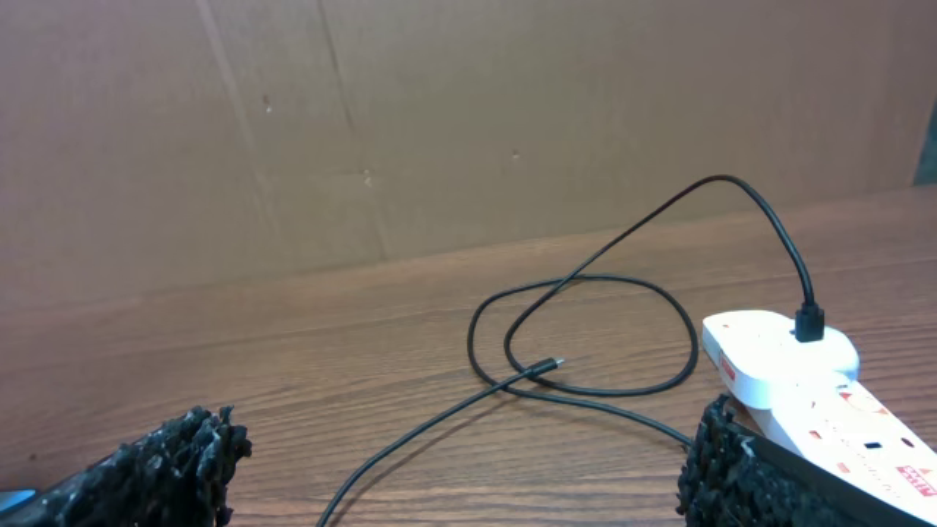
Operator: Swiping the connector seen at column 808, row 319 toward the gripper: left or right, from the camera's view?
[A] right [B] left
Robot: B
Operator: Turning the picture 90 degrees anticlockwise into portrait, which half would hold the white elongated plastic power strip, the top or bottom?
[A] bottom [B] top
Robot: B
